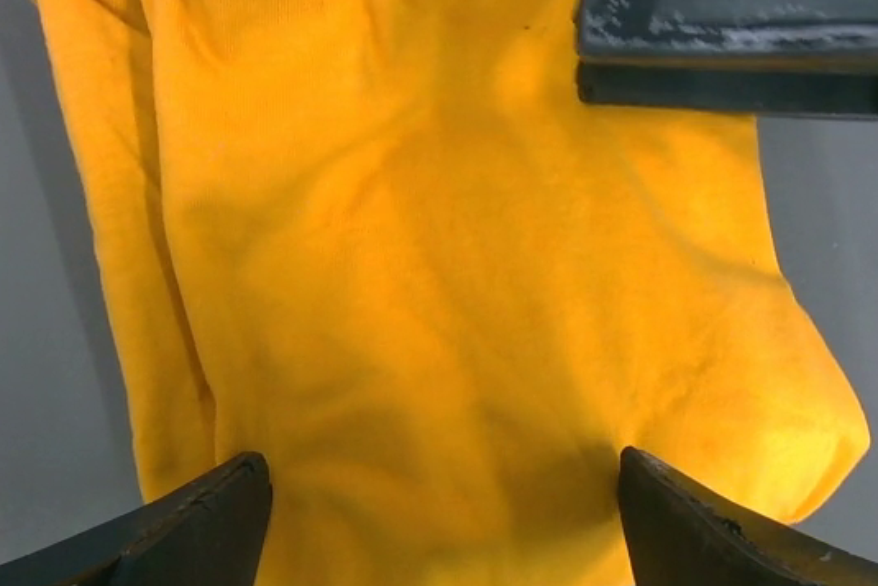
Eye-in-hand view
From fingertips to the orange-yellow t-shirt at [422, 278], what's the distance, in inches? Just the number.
1.7

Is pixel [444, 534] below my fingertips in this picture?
yes

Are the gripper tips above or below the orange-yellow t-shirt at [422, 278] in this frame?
below

